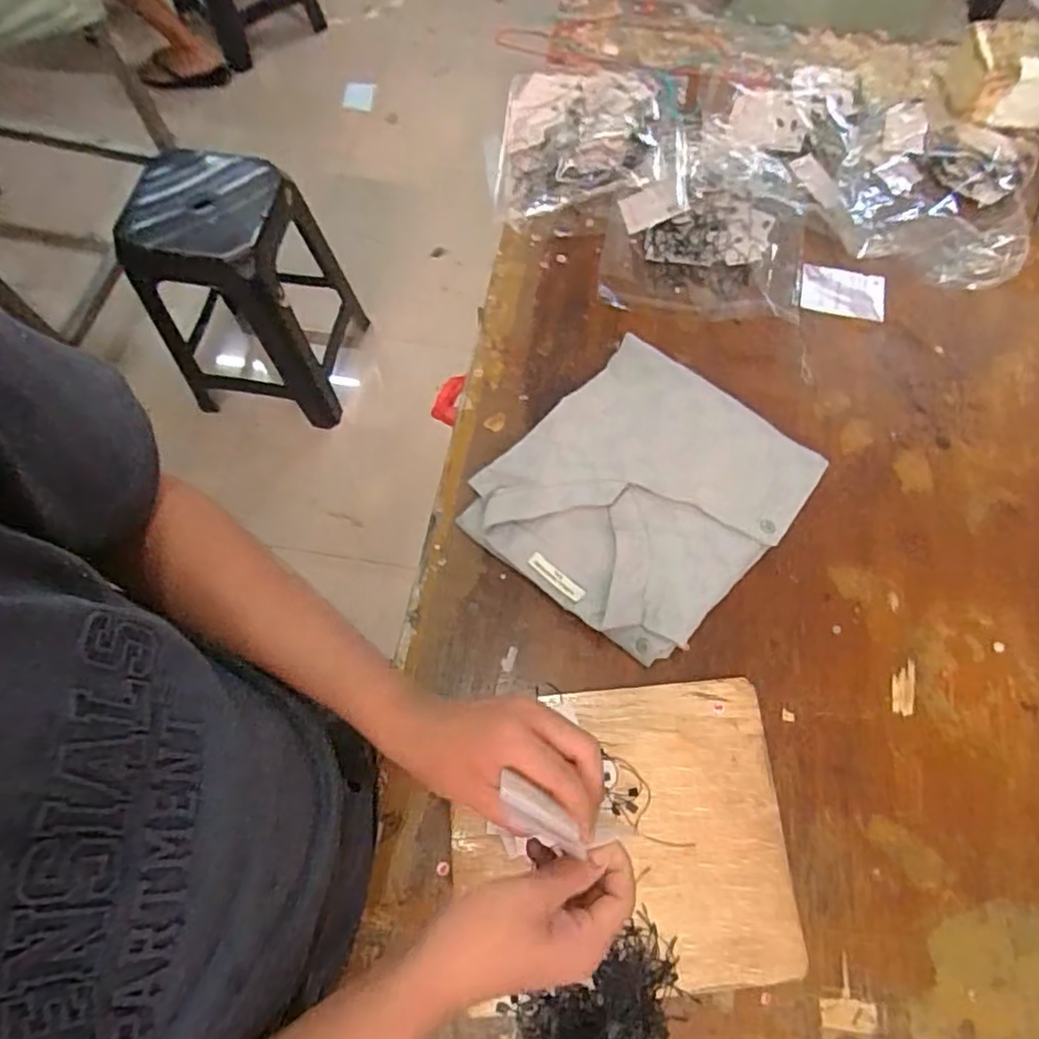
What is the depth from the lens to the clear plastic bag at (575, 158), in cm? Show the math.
Opposite edges: (497, 159), (679, 159)
Physical span across the view ≈ 23.7 cm
Apparent span = 679 − 497 = 182 px
Focal length ≈ 650 px
Distance from the camera = focal length × physical span / apparent span = 650 × 23.7 / 182 = 84.6 cm
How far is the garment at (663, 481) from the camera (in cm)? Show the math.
Opposite edges: (541, 420), (746, 573)
Physical span across the view ≈ 26.1 cm
Apparent span = √((746 − 541)² + (573 − 420)²) = 256 px
Distance from the camera = focal length × physical span / apparent span = 650 × 26.1 / 256 = 66.3 cm
